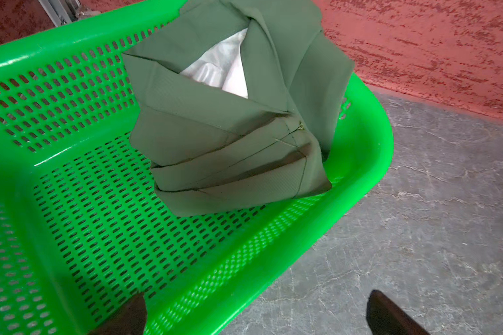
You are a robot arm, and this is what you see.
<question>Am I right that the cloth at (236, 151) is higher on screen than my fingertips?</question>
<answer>Yes.</answer>
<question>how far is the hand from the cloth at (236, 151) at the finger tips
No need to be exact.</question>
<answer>13 cm.</answer>
